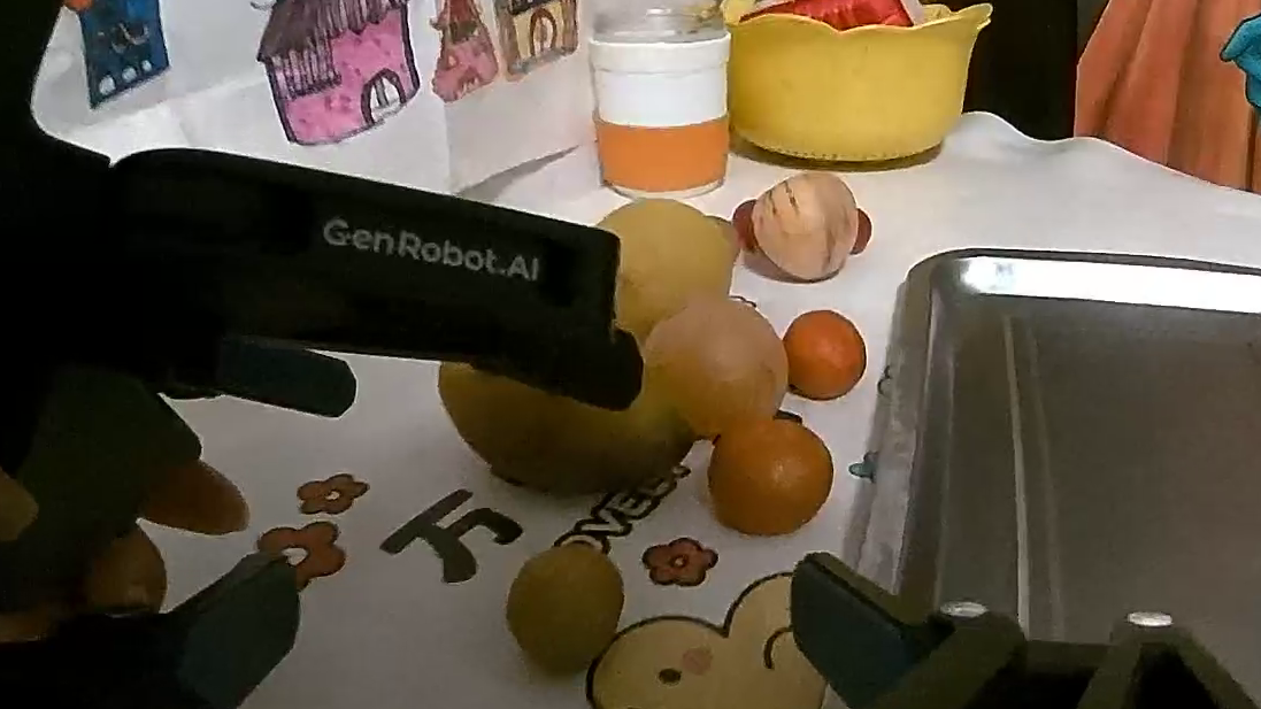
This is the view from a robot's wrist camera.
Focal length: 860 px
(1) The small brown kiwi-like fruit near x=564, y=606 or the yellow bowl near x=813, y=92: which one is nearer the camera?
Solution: the small brown kiwi-like fruit
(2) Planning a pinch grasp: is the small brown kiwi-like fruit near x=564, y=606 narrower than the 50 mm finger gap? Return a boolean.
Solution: true
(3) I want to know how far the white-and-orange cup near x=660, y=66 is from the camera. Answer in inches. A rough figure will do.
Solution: 18 in
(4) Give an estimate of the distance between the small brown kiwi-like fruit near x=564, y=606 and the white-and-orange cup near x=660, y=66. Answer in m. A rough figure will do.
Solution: 0.36 m
